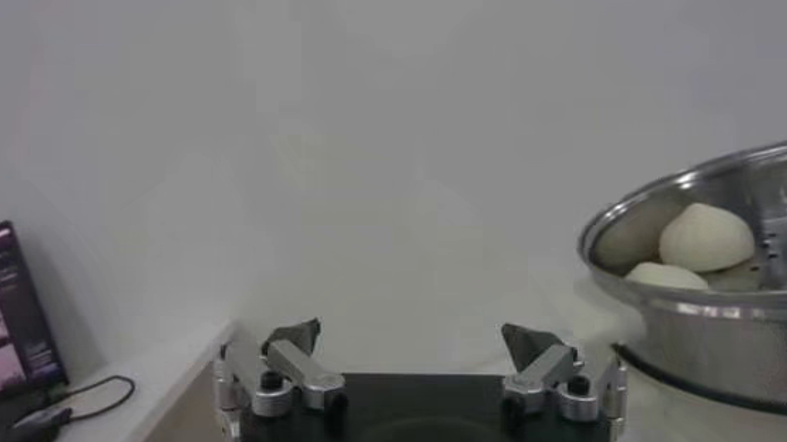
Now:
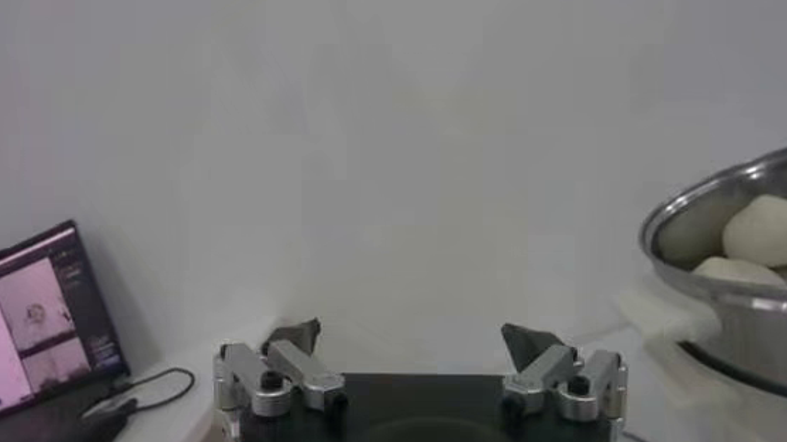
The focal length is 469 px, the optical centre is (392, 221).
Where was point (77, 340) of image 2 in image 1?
[10, 348]
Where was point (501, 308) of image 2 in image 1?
[453, 312]
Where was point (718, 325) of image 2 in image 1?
[644, 329]
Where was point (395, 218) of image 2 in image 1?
[348, 222]
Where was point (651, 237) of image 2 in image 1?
[590, 243]
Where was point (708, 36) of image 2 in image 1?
[651, 49]
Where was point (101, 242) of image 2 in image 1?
[39, 244]
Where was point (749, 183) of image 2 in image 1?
[682, 192]
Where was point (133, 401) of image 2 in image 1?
[68, 411]
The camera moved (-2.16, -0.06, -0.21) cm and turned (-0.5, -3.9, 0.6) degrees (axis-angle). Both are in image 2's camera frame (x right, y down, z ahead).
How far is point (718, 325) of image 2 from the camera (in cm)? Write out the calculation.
In image 1: (644, 329)
Lens distortion: small
Without the rotation = (644, 329) rotated by (0.5, 3.9, -0.6) degrees = (687, 326)
Parallax in x = 687 - 718 = -31 px
Pixels from centre = 687 - 392 = 295 px
Depth = (focal length × move right - pixels from centre × move ahead) / parallax = (469 × (-2.16) - 295 × (-0.21)) / (-31) = (-1013.04 - (-61.95)) / (-31) = -951.09 / (-31) = 30.7 cm
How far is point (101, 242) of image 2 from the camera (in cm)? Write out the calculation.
In image 1: (39, 244)
Lens distortion: small
Without the rotation = (39, 244) rotated by (0.5, 3.9, -0.6) degrees = (87, 242)
Parallax in x = 87 - 101 = -14 px
Pixels from centre = 87 - 392 = -305 px
Depth = (focal length × move right - pixels from centre × move ahead) / parallax = (469 × (-2.16) - (-305) × (-0.21)) / (-14) = (-1013.04 - 64.05) / (-14) = -1077.09 / (-14) = 76.9 cm
